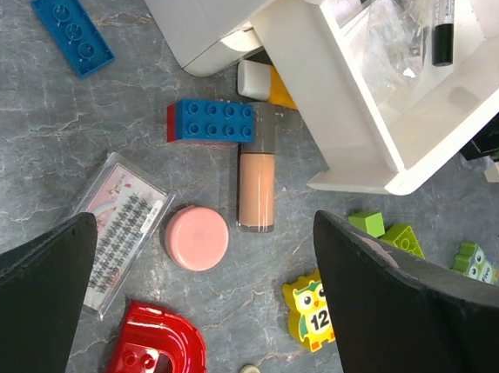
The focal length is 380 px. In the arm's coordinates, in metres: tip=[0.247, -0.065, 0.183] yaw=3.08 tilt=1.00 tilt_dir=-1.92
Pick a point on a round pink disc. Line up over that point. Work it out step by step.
Round pink disc: pixel (195, 239)
Where the gripper would land: (118, 206)
Error right in the picture ≈ 0.063 m
Error up in the picture ≈ -0.028 m
Picture right, in the arm's axes = (cos(yaw), sin(yaw)) = (cos(3.08), sin(3.08)) = (-0.998, 0.062)
Picture up, in the arm's axes = (-sin(yaw), cos(yaw)) = (-0.062, -0.998)
Move = error right * picture right + error up * picture up = 0.063 * (-0.998, 0.062) + (-0.028) * (-0.062, -0.998) = (-0.061, 0.032) m
Goal = tip + move = (0.247, -0.065) + (-0.061, 0.032) = (0.186, -0.033) m
Length of the move = sqrt((-0.061)^2 + 0.032^2) = 0.069 m
Lined up to begin with (within 0.02 m)? 0.069 >= 0.02, so no
